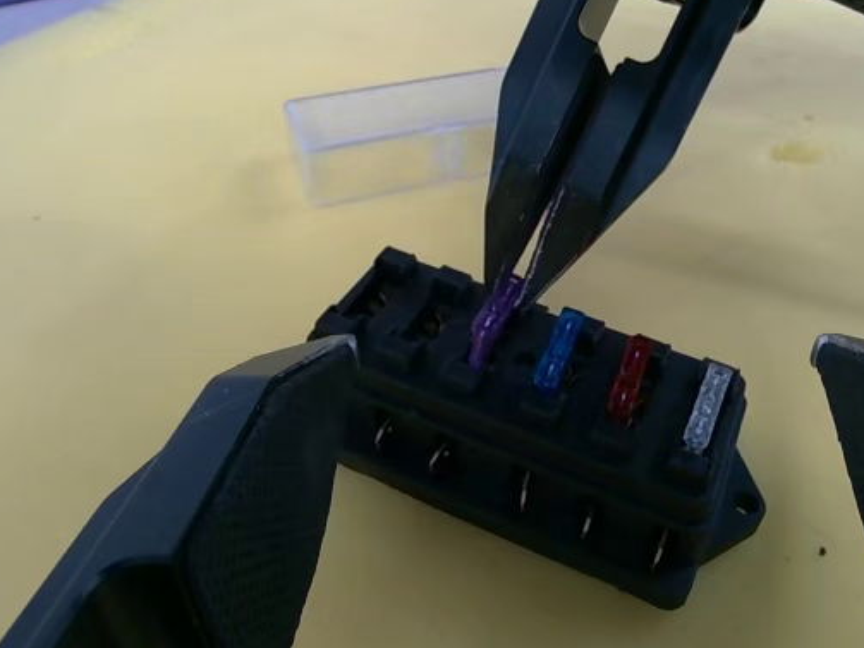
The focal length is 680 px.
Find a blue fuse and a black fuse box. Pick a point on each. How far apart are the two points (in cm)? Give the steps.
Blue fuse: at (550, 370), depth: about 12.4 cm
Black fuse box: at (612, 499), depth: about 11.9 cm
Offset in the image plane: about 2.5 cm
Depth offset = 12.4 - 11.9 = 0.5 cm
Straight-line distance = sqrt(offset in the image plane^2 + depth offset^2) = sqrt(2.5^2 + 0.5^2) = 2.5 cm
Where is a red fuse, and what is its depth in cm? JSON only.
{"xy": [622, 401], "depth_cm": 12.2}
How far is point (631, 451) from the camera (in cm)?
11.8
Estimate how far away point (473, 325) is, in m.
0.136
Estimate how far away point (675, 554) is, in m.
0.123
